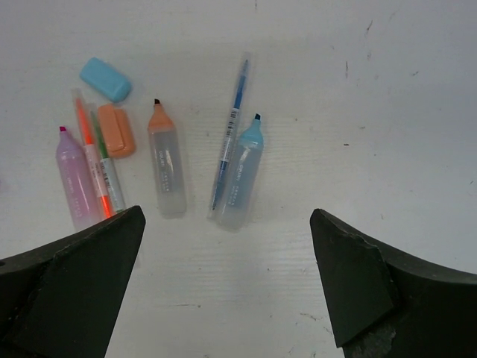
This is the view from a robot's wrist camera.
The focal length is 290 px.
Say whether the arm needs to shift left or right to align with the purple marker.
Left
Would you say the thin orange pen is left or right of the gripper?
Left
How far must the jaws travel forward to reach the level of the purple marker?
9.6 cm
